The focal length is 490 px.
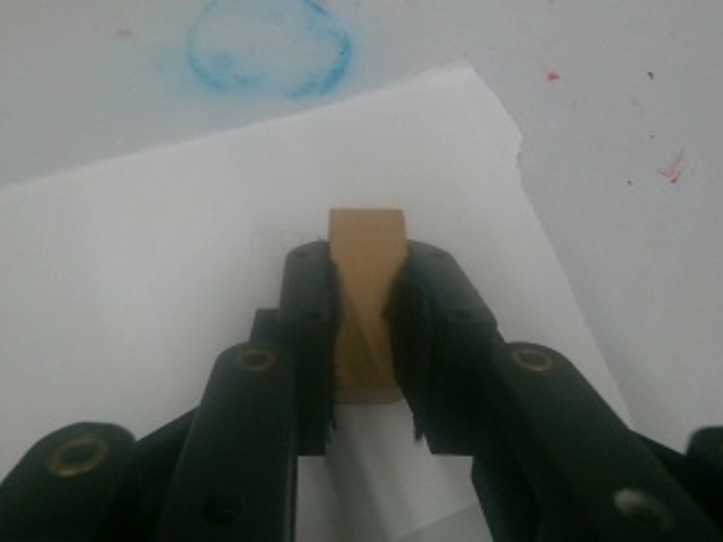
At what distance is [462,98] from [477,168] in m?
0.02

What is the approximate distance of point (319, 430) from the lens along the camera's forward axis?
7.6 cm

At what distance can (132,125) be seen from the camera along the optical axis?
12.6cm

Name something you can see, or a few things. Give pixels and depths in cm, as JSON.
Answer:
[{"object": "small tan block", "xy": [367, 281], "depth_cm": 9.4}]

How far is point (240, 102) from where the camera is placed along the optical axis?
0.13 m

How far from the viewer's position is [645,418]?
0.11 m

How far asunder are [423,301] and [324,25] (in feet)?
0.35

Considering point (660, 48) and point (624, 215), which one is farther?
point (660, 48)

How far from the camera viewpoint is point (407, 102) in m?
0.14

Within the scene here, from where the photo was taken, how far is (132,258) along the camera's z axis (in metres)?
0.11

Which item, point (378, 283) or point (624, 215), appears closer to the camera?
point (378, 283)

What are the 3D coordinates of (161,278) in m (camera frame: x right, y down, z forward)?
(-0.047, 0.002, 0.111)

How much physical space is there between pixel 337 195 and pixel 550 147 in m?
0.06

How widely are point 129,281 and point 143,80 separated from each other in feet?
0.20

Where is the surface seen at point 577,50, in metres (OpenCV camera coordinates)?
(0.067, -0.068, 0.157)

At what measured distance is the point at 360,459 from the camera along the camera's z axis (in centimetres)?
10.3

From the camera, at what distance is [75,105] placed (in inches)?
4.97
